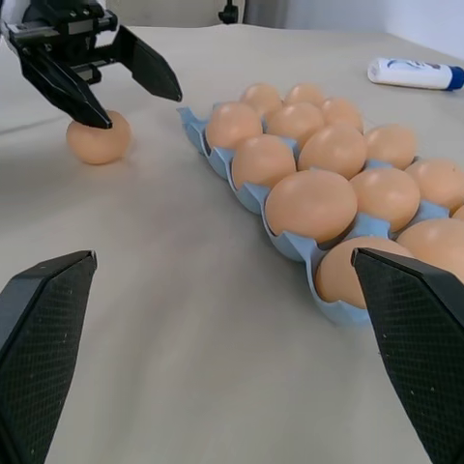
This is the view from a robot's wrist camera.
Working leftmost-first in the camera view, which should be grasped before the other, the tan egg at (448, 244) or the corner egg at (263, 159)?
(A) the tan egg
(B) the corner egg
(B) the corner egg
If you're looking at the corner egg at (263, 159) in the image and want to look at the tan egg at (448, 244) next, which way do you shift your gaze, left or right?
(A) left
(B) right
(B) right
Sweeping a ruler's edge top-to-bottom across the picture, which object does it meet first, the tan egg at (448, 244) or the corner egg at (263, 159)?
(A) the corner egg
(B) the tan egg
(A) the corner egg
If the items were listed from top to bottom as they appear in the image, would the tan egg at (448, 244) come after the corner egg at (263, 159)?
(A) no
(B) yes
(B) yes
